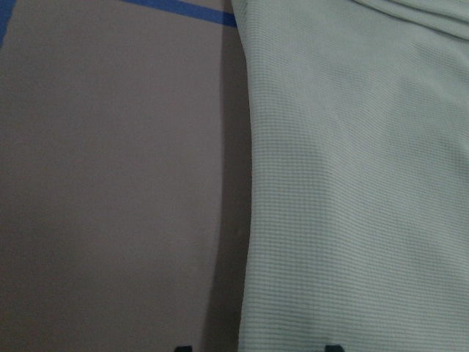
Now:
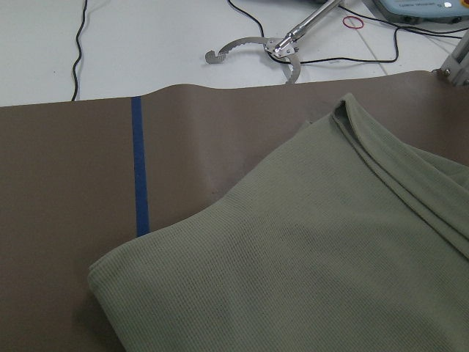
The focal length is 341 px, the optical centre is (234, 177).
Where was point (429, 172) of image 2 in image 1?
out of view
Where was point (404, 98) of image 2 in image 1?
out of view
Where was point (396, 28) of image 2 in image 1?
out of view
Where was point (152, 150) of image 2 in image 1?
out of view
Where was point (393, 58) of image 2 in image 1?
out of view
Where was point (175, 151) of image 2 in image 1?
out of view
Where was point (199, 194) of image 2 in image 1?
out of view
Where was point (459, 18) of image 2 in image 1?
out of view
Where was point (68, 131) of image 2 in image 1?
out of view
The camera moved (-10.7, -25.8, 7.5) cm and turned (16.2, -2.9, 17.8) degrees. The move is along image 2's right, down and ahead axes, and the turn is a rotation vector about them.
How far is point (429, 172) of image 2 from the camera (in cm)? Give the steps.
Same point in image 1: out of view, so can't triangulate
Estimated depth ≈ 33.3 cm
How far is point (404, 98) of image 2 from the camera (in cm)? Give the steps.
Same point in image 1: out of view, so can't triangulate
Estimated depth ≈ 39.2 cm
